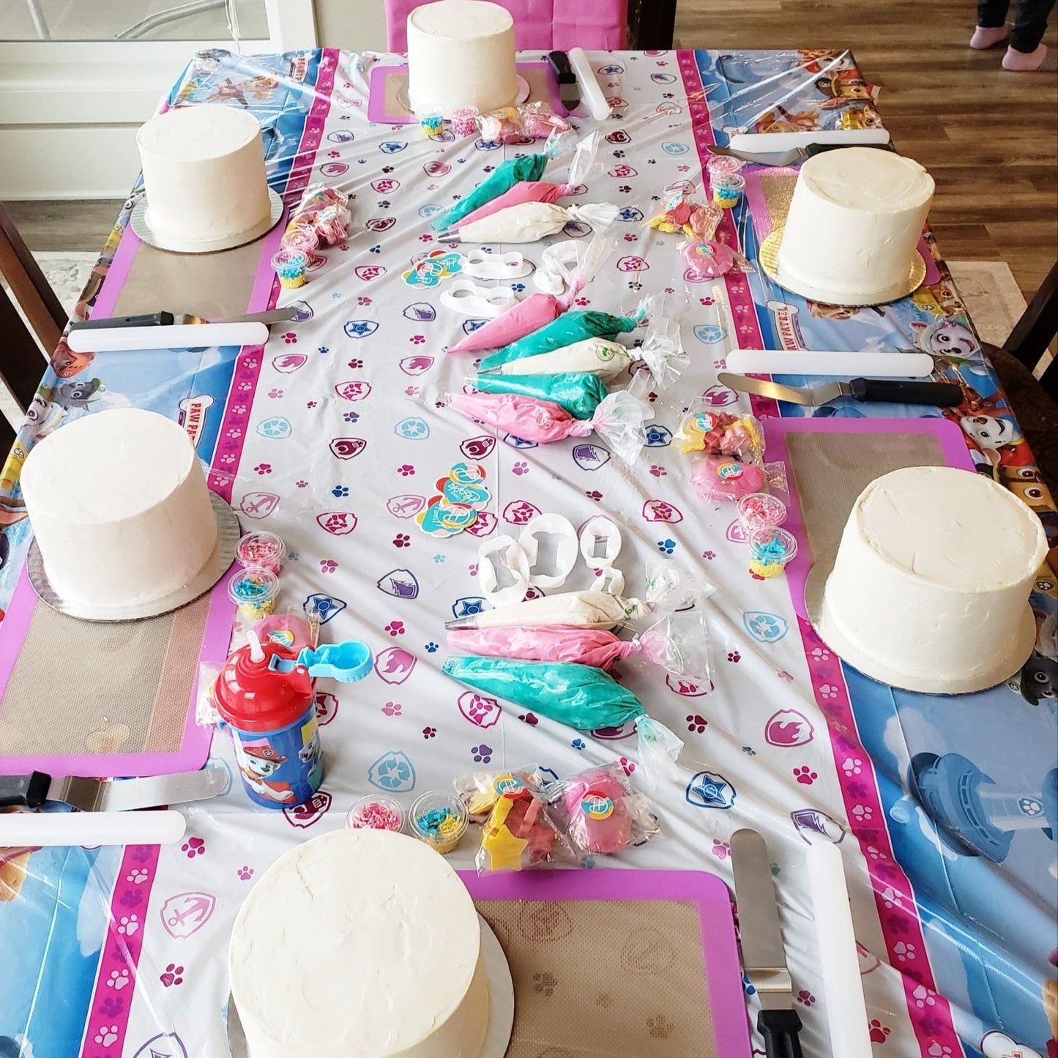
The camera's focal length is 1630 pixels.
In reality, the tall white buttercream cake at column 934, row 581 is 0.5 ft wide.
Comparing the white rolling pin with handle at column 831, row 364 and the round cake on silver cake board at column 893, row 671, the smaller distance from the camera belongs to the round cake on silver cake board.
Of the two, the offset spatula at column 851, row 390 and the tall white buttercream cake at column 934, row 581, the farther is the offset spatula.
